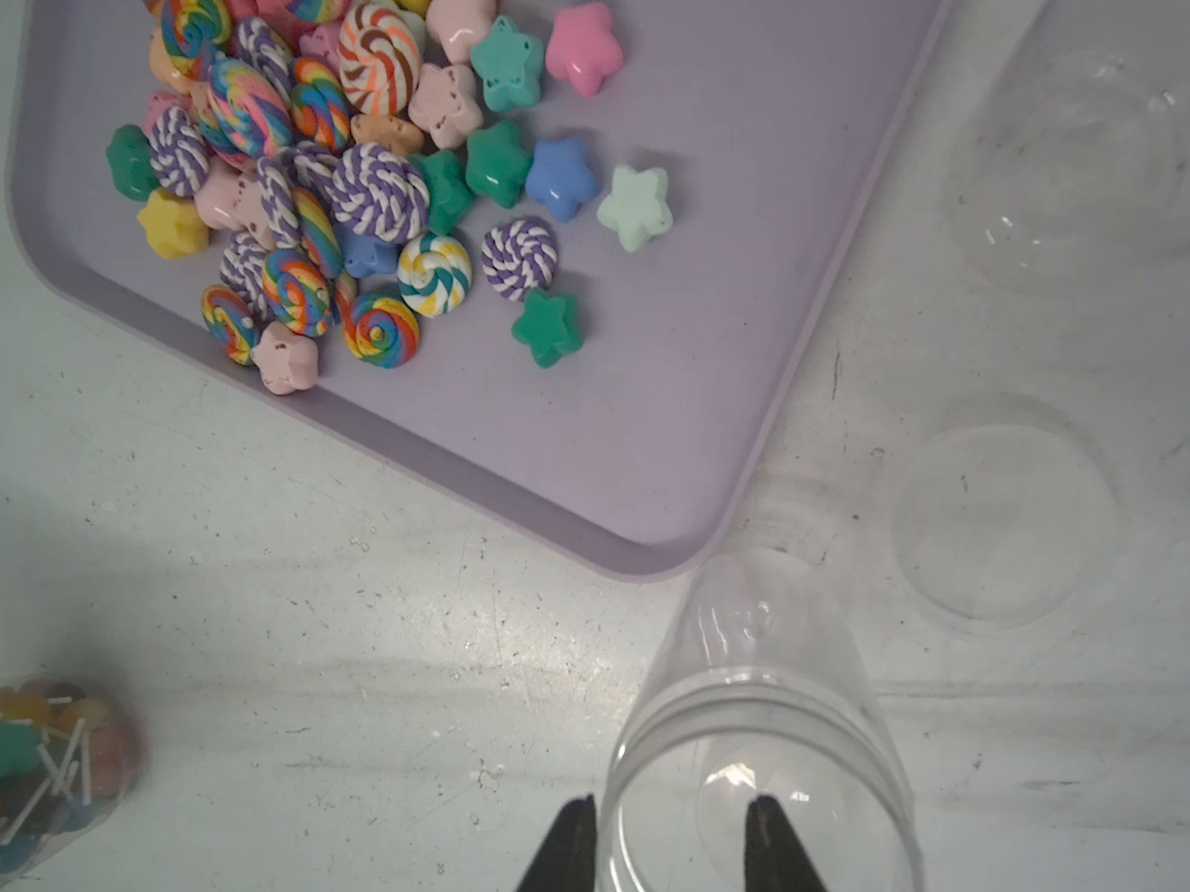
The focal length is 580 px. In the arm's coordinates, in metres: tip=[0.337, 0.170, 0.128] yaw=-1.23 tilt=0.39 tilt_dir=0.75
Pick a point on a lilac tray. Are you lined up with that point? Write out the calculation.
Lilac tray: pixel (608, 452)
Going straight down, the gripper lands at: (723, 621)
Gap right in the picture ≈ -0.041 m
Gap up in the picture ≈ 0.055 m
Picture right, in the arm's axes = (cos(yaw), sin(yaw)) = (cos(-1.23), sin(-1.23)) = (0.334, -0.942)
Picture up, in the arm's axes = (-sin(yaw), cos(yaw)) = (0.942, 0.334)
Move = gap right × picture right + gap up × picture up = -0.041 × (0.334, -0.942) + 0.055 × (0.942, 0.334) = (0.038, 0.057) m
Target = tip + move = (0.337, 0.170) + (0.038, 0.057) = (0.375, 0.227) m
Distance to move = √(0.038² + 0.057²) = 0.069 m
Lined up (within 0.02 m)? 0.069 ≥ 0.02, so no
